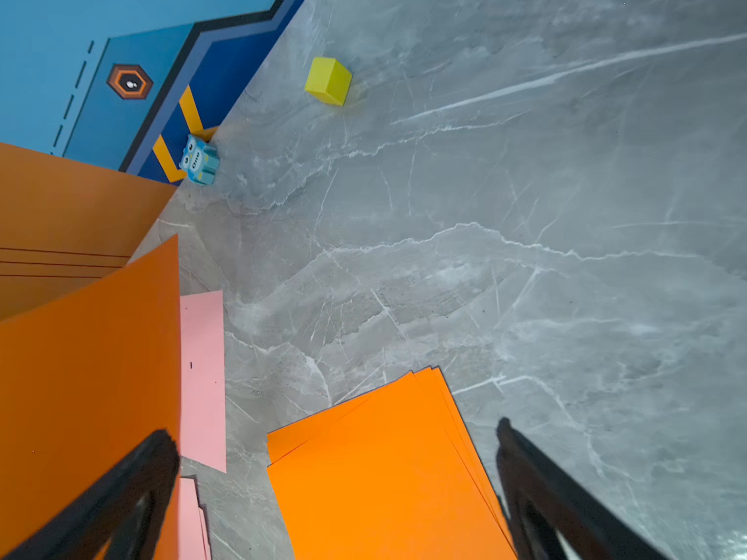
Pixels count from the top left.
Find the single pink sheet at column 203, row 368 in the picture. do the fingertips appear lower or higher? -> In the picture, the fingertips appear lower than the single pink sheet at column 203, row 368.
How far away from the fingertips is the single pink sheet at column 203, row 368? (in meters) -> Estimated at 0.406 meters.
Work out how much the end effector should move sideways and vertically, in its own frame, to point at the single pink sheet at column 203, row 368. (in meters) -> The gripper should go 0.182 meters to the left and 0.236 meters down.
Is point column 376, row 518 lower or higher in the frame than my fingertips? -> Point column 376, row 518 is lower in the frame.
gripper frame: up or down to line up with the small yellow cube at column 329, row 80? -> For pointing at the small yellow cube at column 329, row 80, the required vertical shift in gripper coordinates is up.
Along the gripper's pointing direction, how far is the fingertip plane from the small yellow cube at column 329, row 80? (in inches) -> It's 11.0 inches.
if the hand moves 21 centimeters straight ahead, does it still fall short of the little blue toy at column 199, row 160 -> Yep
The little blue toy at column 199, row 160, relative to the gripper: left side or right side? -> I'd say left.
